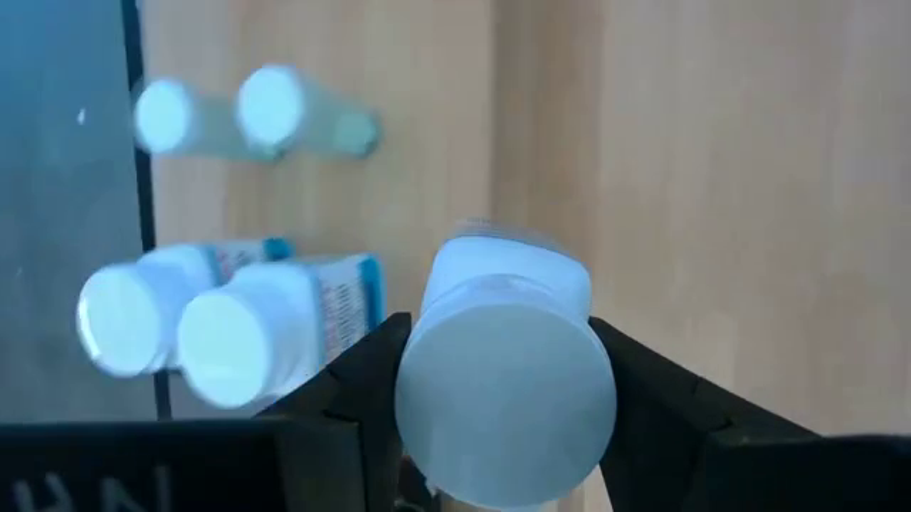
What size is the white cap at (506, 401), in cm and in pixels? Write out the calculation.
True size ≈ 3.9 cm
Opposite edges: (413, 331), (593, 466)
Apparent size = √((593 - 413)² + (466 - 331)²) = 225 px
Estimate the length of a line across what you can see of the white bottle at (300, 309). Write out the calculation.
True size ≈ 8.9 cm
Opposite edges: (187, 379), (378, 262)
Apparent size = √((378 - 187)² + (379 - 262)²) = 224 px
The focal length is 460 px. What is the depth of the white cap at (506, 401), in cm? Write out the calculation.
Distance = focal length × true size / apparent size = 460 × 3.9 / 225 = 8.0 cm
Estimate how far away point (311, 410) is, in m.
0.06
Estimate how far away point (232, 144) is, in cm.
19.8
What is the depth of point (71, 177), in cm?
150.1
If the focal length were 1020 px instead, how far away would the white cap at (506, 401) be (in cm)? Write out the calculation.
Distance = focal length × true size / apparent size = 1020 × 3.9 / 225 = 17.7 cm
